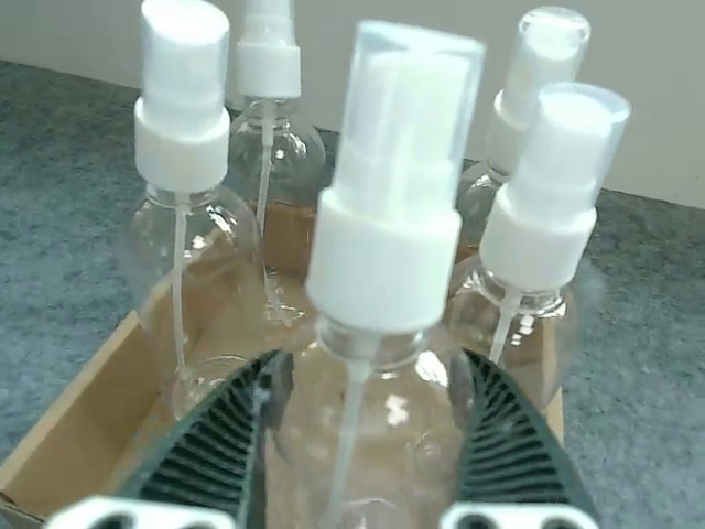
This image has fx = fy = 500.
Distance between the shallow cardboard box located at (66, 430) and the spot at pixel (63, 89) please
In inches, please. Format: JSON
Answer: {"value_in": 14}
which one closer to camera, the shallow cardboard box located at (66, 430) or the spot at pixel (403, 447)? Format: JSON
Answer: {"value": "spot at pixel (403, 447)"}
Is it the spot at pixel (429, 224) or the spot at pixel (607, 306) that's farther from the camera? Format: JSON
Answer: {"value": "spot at pixel (607, 306)"}
